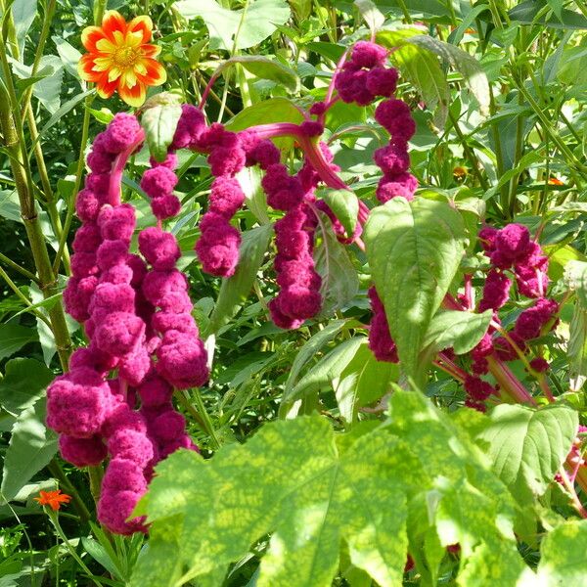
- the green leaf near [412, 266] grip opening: 0.08 meters
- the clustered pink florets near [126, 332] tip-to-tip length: 0.39 meters
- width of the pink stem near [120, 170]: 0.01 meters
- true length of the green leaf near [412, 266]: 0.16 meters
